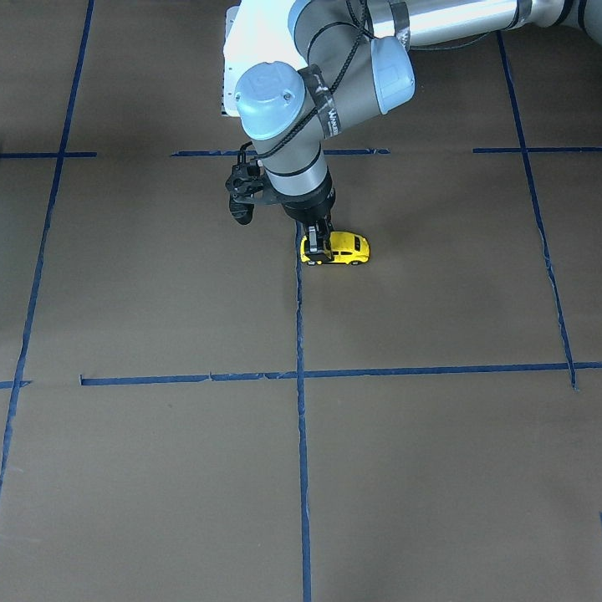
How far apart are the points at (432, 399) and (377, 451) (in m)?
0.11
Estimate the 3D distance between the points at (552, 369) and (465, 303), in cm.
15.9
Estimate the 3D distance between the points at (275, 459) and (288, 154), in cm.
40.3
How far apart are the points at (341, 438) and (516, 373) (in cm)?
27.4
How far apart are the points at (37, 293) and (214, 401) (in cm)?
32.4
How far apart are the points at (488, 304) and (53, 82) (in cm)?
85.3
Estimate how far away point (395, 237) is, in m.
0.93
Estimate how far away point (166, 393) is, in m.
0.81
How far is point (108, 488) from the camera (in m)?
0.76
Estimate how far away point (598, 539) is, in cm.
75.5
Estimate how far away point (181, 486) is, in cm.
76.4
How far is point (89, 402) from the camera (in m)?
0.81
